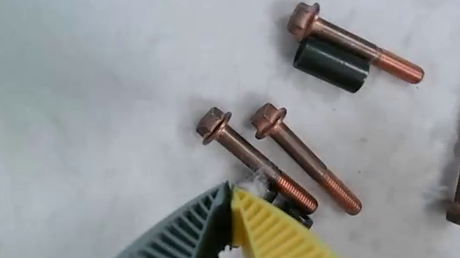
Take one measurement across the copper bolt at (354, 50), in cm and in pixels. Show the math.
Real size ≈ 6.5 cm
Opposite edges: (293, 12), (397, 77)
Size in the image = √((397 - 293)² + (77 - 12)²) = 123 px
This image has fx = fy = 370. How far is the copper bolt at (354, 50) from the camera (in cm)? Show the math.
Distance from the camera = focal length · real size / size in the image = 370 · 6.5 / 123 = 19.6 cm
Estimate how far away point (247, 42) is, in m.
0.193
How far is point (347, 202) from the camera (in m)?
0.193
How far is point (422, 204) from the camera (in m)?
0.204
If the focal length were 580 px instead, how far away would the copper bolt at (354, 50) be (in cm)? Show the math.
Distance from the camera = focal length · real size / size in the image = 580 · 6.5 / 123 = 30.7 cm
